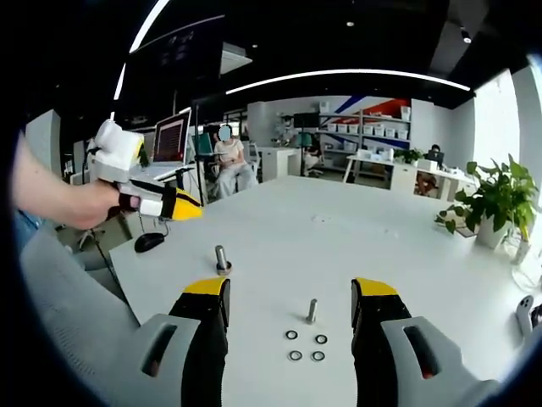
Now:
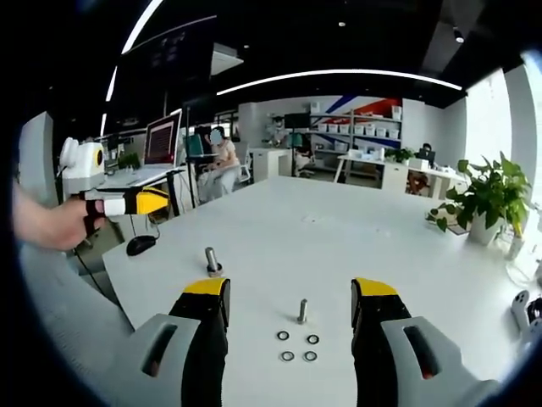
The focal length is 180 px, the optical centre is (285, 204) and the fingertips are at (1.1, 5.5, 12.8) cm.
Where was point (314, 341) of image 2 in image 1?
[322, 341]
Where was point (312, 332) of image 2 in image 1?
[320, 332]
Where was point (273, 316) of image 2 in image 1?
[281, 315]
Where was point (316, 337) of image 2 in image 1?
[324, 337]
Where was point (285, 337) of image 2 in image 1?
[294, 337]
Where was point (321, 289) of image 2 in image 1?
[328, 289]
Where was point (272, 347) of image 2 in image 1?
[280, 346]
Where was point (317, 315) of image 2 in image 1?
[326, 314]
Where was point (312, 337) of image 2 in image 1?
[321, 336]
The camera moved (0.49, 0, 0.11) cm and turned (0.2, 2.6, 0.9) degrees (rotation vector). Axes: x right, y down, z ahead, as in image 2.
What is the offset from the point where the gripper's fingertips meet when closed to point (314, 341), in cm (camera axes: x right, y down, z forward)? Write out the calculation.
Same point in image 1: (322, 341)
Lens distortion: too large to triangulate
Depth: about 21.1 cm
Right of the camera: about 4.4 cm
Down from the camera: about 20.6 cm
Offset = (right, down, depth) - fingertips = (4.4, 20.6, 21.1) - (1.1, 5.5, 12.8) = (3.3, 15.1, 8.3) cm
Would closing now pinch that exact spot? no
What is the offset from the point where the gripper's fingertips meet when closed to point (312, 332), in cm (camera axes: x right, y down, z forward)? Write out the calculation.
Same point in image 1: (320, 332)
Lens distortion: too large to triangulate
Depth: about 22.7 cm
Right of the camera: about 4.1 cm
Down from the camera: about 20.1 cm
Offset = (right, down, depth) - fingertips = (4.1, 20.1, 22.7) - (1.1, 5.5, 12.8) = (3.0, 14.6, 9.9) cm
Would closing now pinch that exact spot? no
